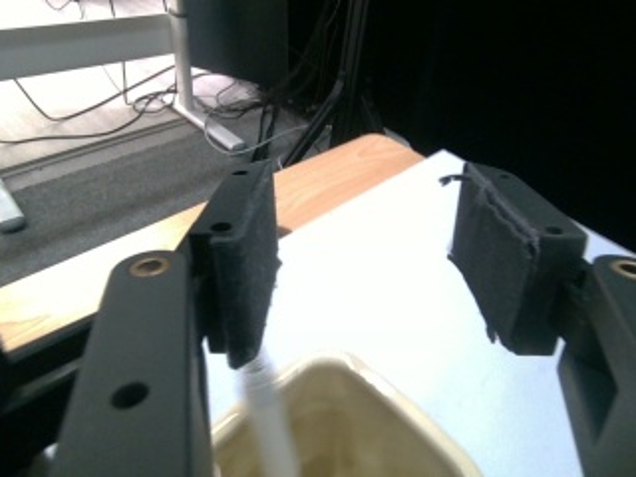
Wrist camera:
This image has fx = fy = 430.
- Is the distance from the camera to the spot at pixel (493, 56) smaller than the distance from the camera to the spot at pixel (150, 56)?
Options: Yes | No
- Yes
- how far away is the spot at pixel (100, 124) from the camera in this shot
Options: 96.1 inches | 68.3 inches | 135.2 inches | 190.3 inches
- 68.3 inches
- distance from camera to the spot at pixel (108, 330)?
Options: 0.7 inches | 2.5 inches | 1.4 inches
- 2.5 inches
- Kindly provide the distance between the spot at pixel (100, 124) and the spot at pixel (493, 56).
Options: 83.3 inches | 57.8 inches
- 57.8 inches
